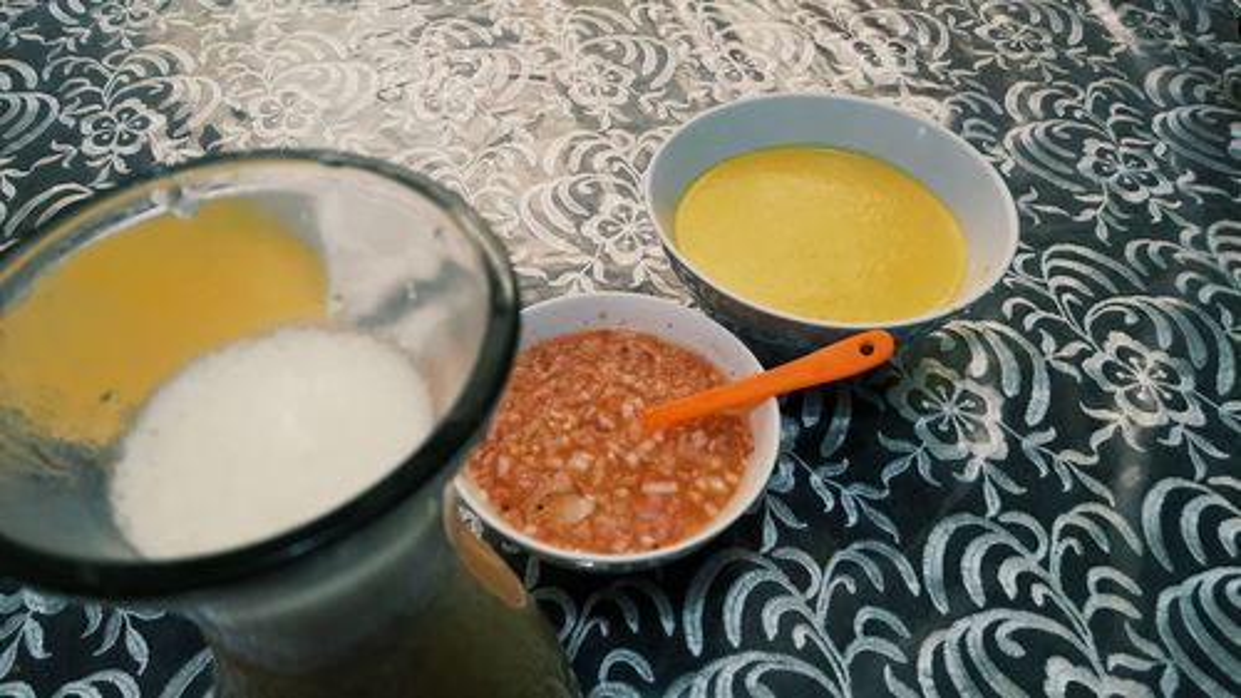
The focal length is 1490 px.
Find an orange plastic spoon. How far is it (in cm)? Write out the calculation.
Location: (778, 378)
Endpoints: (644, 423), (894, 341)
Apparent span = √((894 - 644)² + (423 - 341)²) = 263 px
Actual span ≈ 9.1 cm
Depth = focal length × actual span / apparent span = 1490 × 9.1 / 263 = 51.6 cm
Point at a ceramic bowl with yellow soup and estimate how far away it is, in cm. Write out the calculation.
Location: (830, 219)
Endpoints: (646, 199), (1013, 234)
Apparent span = √((1013 - 646)² + (234 - 199)²) = 369 px
Actual span ≈ 15.0 cm
Depth = focal length × actual span / apparent span = 1490 × 15.0 / 369 = 60.6 cm
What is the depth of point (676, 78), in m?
0.721
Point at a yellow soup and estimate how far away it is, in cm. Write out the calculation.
Location: (822, 234)
Endpoints: (678, 209), (964, 262)
Apparent span = √((964 - 678)² + (262 - 209)²) = 291 px
Actual span ≈ 11.8 cm
Depth = focal length × actual span / apparent span = 1490 × 11.8 / 291 = 60.4 cm
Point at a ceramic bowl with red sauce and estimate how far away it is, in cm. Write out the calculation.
Location: (601, 443)
Endpoints: (472, 510), (758, 361)
Apparent span = √((758 - 472)² + (510 - 361)²) = 322 px
Actual span ≈ 11.0 cm
Depth = focal length × actual span / apparent span = 1490 × 11.0 / 322 = 50.9 cm
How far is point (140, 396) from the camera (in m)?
0.373
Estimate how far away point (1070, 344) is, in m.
0.580
